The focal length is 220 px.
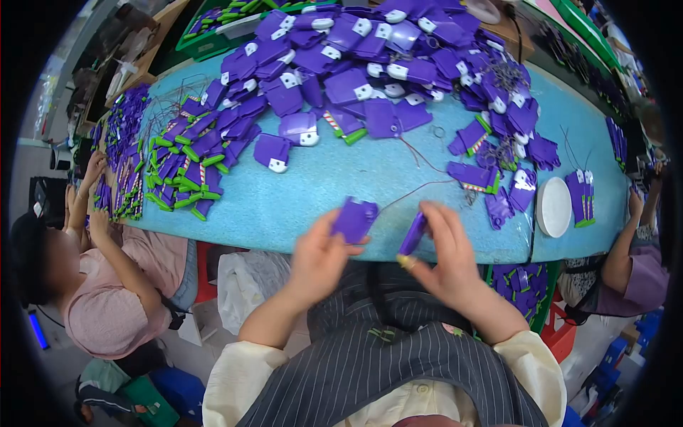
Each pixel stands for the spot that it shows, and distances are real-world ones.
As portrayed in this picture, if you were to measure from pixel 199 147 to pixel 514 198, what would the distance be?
518 millimetres

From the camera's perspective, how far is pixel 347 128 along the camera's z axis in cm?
30.0

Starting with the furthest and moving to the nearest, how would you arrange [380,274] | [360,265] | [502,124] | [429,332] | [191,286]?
[191,286] > [360,265] > [380,274] > [502,124] > [429,332]

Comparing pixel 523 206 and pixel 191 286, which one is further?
pixel 191 286

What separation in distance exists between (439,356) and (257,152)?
14.72 inches

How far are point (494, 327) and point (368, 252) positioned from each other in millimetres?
226

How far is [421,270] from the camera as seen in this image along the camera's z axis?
0.25 m

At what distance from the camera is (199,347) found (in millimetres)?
981

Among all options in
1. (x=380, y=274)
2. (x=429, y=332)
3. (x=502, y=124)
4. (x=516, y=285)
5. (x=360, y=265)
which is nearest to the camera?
(x=429, y=332)

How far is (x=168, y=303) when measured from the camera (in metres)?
0.51

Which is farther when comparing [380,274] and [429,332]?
[380,274]

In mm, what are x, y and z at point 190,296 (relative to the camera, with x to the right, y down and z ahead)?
(-541, 281, 589)

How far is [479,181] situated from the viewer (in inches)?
11.16

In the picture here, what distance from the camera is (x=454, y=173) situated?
0.955 feet

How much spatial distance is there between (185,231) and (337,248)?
33.2 centimetres

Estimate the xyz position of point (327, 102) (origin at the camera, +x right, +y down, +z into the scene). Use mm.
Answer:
(-26, -175, 299)

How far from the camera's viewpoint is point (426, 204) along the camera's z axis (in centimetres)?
24.1

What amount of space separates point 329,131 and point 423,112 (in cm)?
14.7

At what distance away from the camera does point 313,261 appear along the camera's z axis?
24.6 centimetres

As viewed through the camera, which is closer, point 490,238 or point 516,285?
point 490,238

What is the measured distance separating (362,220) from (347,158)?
0.319 feet

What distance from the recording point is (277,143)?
298mm

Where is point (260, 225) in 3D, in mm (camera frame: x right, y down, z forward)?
(-132, 14, 329)
